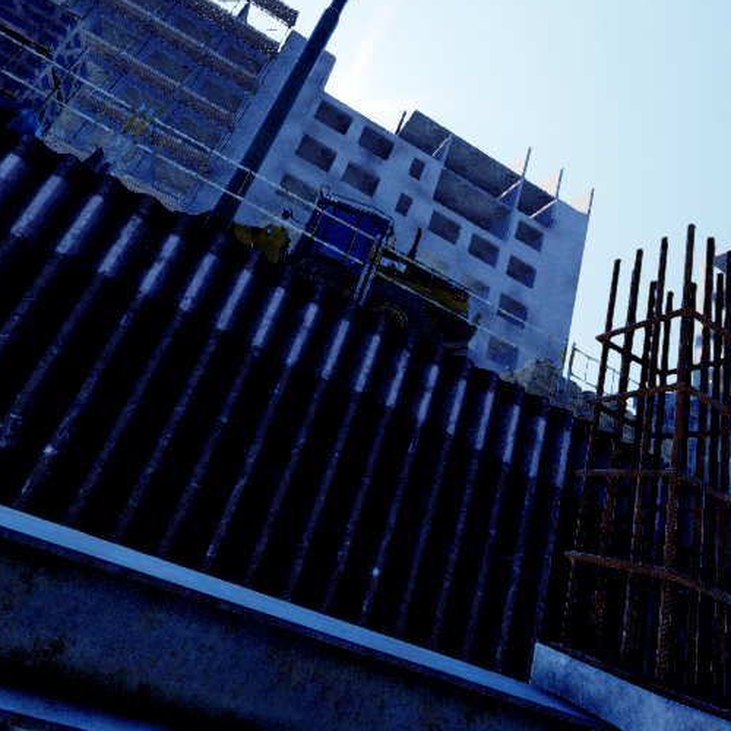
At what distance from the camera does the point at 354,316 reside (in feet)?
21.7

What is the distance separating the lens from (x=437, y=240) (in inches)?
1506

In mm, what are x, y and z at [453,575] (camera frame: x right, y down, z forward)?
(1153, 2761, 6416)

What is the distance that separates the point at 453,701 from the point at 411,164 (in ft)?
144

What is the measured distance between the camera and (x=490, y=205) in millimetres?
42737

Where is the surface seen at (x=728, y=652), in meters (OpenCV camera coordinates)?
(5.80, 4.58, 8.10)

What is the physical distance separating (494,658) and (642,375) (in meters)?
5.15

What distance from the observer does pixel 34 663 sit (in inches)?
48.7

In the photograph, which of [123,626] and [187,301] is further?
[187,301]

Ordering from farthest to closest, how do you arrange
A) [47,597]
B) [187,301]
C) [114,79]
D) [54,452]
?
[114,79]
[187,301]
[54,452]
[47,597]

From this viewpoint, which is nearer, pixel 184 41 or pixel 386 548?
pixel 386 548

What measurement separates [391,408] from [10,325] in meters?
4.63

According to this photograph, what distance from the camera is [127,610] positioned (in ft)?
4.41

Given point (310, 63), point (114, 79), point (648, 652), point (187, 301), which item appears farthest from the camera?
point (114, 79)

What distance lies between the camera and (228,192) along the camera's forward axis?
6600 millimetres

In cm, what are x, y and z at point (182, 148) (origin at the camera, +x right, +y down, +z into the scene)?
(-1225, -1451, 2984)

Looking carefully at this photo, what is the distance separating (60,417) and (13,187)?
283cm

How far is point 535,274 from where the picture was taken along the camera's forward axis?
4182 centimetres

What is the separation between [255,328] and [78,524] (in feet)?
9.57

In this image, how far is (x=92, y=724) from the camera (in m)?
1.18

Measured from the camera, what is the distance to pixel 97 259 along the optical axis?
543 centimetres

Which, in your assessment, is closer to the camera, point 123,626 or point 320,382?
point 123,626

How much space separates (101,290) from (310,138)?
114ft
